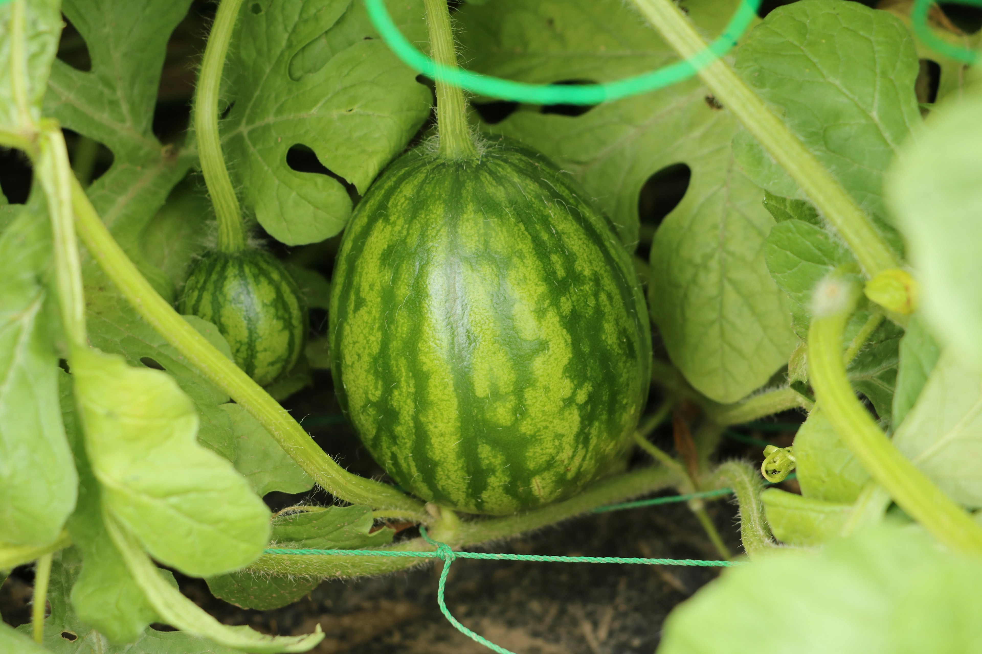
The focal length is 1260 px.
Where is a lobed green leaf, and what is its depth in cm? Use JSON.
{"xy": [164, 470], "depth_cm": 28.2}
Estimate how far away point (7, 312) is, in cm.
29.2
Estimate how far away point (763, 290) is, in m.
0.416
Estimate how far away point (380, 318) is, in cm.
36.3
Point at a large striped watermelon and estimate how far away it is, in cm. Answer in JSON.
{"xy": [486, 329], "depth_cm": 35.4}
